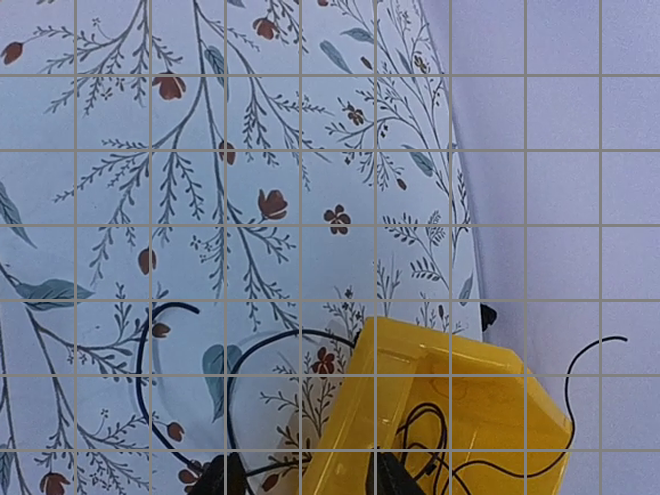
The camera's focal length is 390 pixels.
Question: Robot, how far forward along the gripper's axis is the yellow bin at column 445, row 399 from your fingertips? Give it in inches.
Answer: approx. 3.6 inches

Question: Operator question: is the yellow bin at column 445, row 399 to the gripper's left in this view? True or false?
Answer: false

